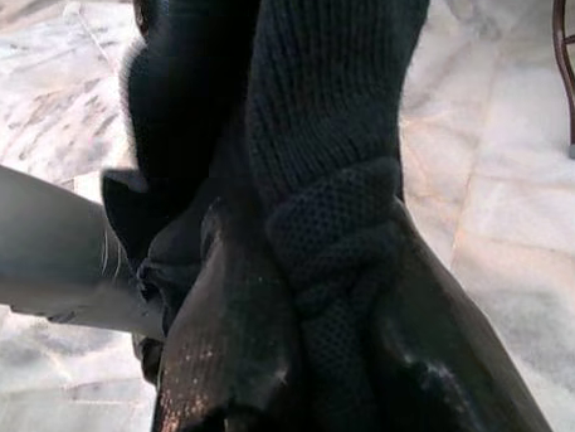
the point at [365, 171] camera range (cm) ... 6.2
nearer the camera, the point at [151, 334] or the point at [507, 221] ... point at [151, 334]
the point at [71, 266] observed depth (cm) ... 30.1
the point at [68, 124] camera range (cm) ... 122.4
